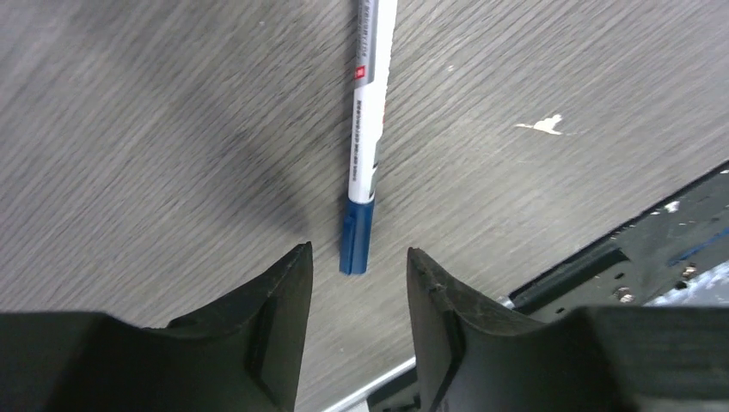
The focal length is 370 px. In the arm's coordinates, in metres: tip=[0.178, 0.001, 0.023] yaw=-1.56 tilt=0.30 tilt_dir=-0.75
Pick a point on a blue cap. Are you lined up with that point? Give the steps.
Blue cap: pixel (358, 219)
Spot straight below the gripper: (355, 242)
Error right in the picture: about 0.002 m
Error up in the picture: about 0.012 m
Picture right, in the arm's axes = (cos(yaw), sin(yaw)) = (cos(-1.56), sin(-1.56)) = (0.011, -1.000)
Picture up, in the arm's axes = (-sin(yaw), cos(yaw)) = (1.000, 0.011)
Move = error right * picture right + error up * picture up = 0.002 * (0.011, -1.000) + 0.012 * (1.000, 0.011) = (0.012, -0.002) m
Goal = tip + move = (0.178, 0.001) + (0.012, -0.002) = (0.190, -0.001) m
Length of the move = sqrt(0.012^2 + (-0.002)^2) = 0.012 m
Lined up (within 0.02 m)? 0.012 < 0.02, so yes
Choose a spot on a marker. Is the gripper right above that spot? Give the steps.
Marker: pixel (376, 21)
Spot straight below the gripper: (355, 242)
Error right in the picture: about 0.008 m
Error up in the picture: about 0.083 m
Picture right, in the arm's axes = (cos(yaw), sin(yaw)) = (cos(-1.56), sin(-1.56)) = (0.011, -1.000)
Picture up, in the arm's axes = (-sin(yaw), cos(yaw)) = (1.000, 0.011)
Move = error right * picture right + error up * picture up = 0.008 * (0.011, -1.000) + 0.083 * (1.000, 0.011) = (0.083, -0.007) m
Goal = tip + move = (0.178, 0.001) + (0.083, -0.007) = (0.261, -0.006) m
Length of the move = sqrt(0.083^2 + (-0.007)^2) = 0.083 m
Lined up (within 0.02 m)? 0.083 >= 0.02, so no
